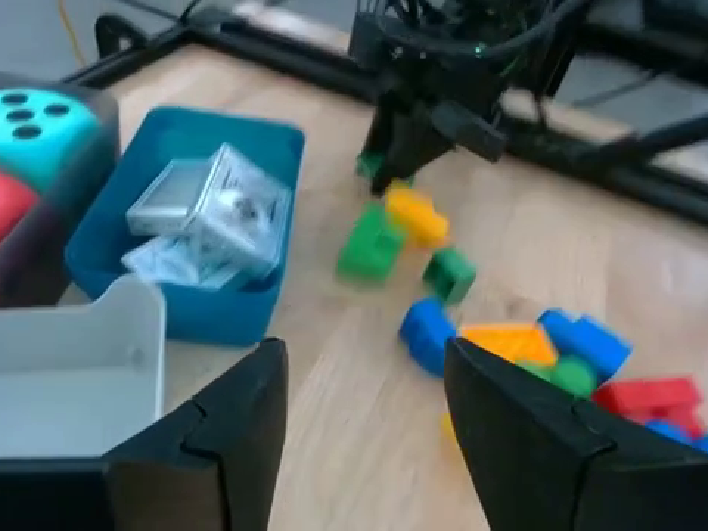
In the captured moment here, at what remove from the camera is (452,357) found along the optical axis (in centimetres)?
10.1

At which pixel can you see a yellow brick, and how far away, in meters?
(415, 219), 0.403 meters

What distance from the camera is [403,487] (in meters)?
0.276

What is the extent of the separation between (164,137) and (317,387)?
0.784ft

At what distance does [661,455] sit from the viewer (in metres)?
0.059

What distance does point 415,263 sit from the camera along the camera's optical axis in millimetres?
403

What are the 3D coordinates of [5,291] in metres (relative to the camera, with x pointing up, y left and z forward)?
(-0.014, 0.194, 0.250)

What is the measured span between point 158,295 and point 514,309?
0.276 m

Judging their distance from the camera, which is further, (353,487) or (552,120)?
(552,120)

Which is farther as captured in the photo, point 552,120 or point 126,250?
point 552,120

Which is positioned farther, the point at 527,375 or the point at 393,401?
the point at 393,401

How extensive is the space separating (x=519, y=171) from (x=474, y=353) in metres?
0.477

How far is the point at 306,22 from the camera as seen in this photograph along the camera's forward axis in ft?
2.282

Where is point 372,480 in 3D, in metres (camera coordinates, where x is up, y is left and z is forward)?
(-0.124, -0.010, 0.276)

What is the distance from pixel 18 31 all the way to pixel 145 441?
2967 mm

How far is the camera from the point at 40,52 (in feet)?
7.032

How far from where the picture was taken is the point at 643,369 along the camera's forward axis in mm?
374

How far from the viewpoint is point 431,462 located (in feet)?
0.952
